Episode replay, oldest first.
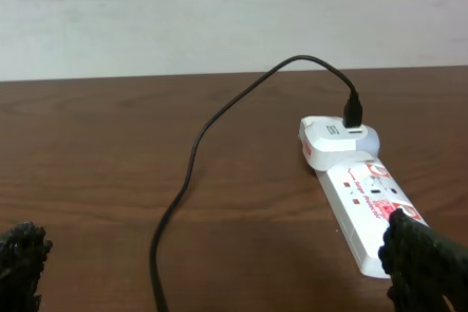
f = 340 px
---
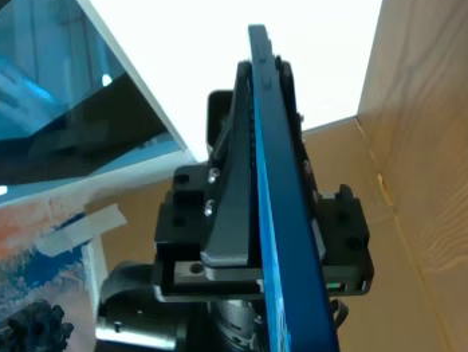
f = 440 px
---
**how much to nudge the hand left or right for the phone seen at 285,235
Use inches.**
0.2 inches to the right.

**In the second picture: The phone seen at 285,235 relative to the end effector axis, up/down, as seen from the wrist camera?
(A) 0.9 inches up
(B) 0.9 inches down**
(A)

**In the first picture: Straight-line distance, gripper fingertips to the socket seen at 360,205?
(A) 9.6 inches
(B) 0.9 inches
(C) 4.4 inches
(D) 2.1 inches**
(A)

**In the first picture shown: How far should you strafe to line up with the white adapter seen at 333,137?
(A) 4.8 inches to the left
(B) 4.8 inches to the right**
(B)

